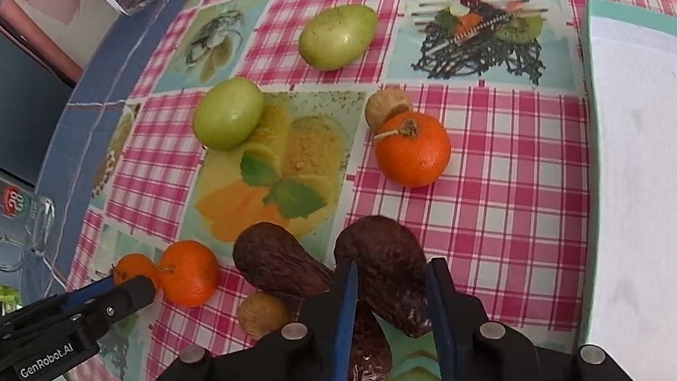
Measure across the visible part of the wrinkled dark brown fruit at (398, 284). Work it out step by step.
True span ≈ 5.3 cm
Opposite edges: (357, 220), (428, 331)
Apparent span = √((428 − 357)² + (331 − 220)²) = 132 px
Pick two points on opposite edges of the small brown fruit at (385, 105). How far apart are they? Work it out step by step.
True span ≈ 2.5 cm
Opposite edges: (365, 119), (405, 92)
Apparent span = √((405 − 365)² + (119 − 92)²) = 48 px
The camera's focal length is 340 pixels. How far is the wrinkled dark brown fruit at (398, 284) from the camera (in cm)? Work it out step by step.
Depth = focal length × true span ÷ apparent span = 340 × 5.3 ÷ 132 = 13.7 cm
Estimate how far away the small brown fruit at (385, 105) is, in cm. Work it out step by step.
Depth = focal length × true span ÷ apparent span = 340 × 2.5 ÷ 48 = 17.7 cm
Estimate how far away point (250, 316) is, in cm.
13.9
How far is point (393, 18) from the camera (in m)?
0.216
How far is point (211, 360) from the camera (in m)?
0.066
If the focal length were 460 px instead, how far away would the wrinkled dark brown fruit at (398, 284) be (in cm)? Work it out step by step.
Depth = focal length × true span ÷ apparent span = 460 × 5.3 ÷ 132 = 18.5 cm
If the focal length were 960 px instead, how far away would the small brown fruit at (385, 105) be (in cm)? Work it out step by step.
Depth = focal length × true span ÷ apparent span = 960 × 2.5 ÷ 48 = 50.0 cm
